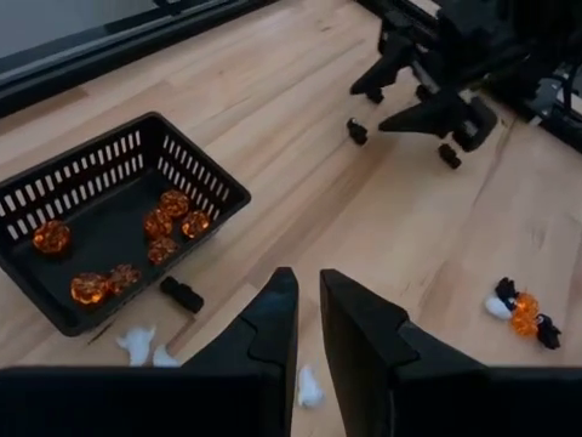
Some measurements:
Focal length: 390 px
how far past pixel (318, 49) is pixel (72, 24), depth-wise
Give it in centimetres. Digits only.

105.7

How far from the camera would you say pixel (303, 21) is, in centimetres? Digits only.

59.1

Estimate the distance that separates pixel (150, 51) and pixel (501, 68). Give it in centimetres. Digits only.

38.5

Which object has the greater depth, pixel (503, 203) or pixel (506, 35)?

pixel (503, 203)

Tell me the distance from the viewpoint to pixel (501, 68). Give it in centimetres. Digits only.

42.6

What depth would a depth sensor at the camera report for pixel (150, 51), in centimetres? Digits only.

43.7

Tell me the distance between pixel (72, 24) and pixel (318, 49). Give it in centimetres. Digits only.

153.6

